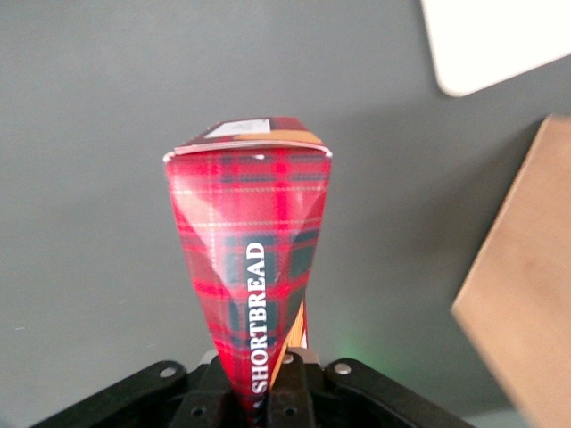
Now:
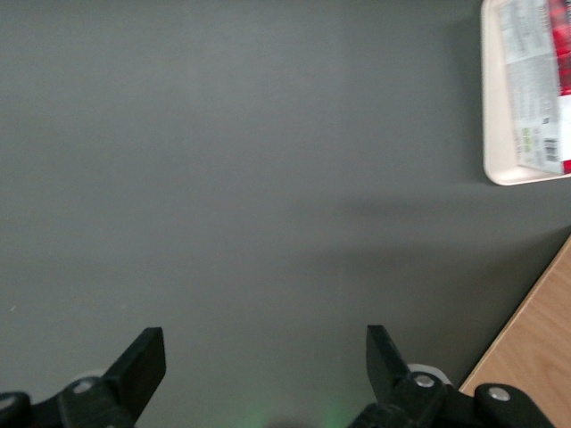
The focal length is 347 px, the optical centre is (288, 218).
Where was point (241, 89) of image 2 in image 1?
[166, 56]
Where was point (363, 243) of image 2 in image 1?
[336, 185]
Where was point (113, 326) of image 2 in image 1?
[122, 320]
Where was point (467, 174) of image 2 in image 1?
[426, 88]
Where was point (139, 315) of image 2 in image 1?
[142, 304]
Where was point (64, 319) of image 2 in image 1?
[74, 325]
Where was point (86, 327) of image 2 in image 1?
[97, 327]
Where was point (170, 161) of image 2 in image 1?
[119, 152]
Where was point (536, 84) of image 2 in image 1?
out of view
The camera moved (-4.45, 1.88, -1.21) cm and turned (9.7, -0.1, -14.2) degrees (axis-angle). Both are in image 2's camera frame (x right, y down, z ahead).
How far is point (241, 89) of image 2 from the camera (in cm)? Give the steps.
Match in image 1: (166, 56)
Lens distortion: small
Without the rotation = (166, 56) rotated by (-9.7, 0.1, 14.2) degrees = (208, 100)
Shift in x = 208 - 241 = -33 px
Pixels from centre = 208 - 288 = -80 px
Depth = (focal length × move right - pixels from centre × move ahead) / shift = (347 × (-4.45) - (-80) × (-1.21)) / (-33) = (-1544.15 - 96.8) / (-33) = -1640.95 / (-33) = 49.7 cm
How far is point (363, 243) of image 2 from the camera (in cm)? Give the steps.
Match in image 1: (336, 185)
Lens distortion: small
Without the rotation = (336, 185) rotated by (-9.7, 0.1, 14.2) degrees = (336, 256)
Shift in x = 336 - 363 = -27 px
Pixels from centre = 336 - 288 = 48 px
Depth = (focal length × move right - pixels from centre × move ahead) / shift = (347 × (-4.45) - 48 × (-1.21)) / (-27) = (-1544.15 - (-58.08)) / (-27) = -1486.07 / (-27) = 55.0 cm
